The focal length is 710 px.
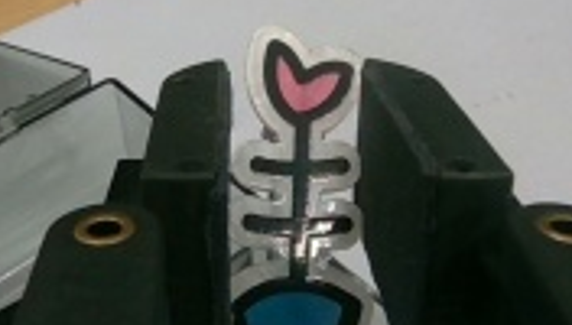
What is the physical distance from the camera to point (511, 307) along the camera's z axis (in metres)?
0.077

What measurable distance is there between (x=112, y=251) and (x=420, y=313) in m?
0.039

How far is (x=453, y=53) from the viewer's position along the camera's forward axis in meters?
0.285

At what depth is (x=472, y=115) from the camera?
0.259 m

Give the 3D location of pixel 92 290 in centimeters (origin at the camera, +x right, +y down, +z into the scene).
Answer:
(-1.9, 1.2, 6.6)

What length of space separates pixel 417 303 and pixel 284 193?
2.5 cm

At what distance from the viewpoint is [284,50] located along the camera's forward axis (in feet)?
0.320

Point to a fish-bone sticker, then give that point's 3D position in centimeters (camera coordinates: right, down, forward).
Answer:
(294, 238), at (0.1, 1.1, 10.1)

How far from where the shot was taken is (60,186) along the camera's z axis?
21.0 cm

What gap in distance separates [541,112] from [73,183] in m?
0.167

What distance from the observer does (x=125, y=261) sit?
7.1 centimetres

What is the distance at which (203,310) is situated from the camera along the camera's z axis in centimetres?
8.6

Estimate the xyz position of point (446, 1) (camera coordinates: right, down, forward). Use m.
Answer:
(0.069, -0.070, 0.311)

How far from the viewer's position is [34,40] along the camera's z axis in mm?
289
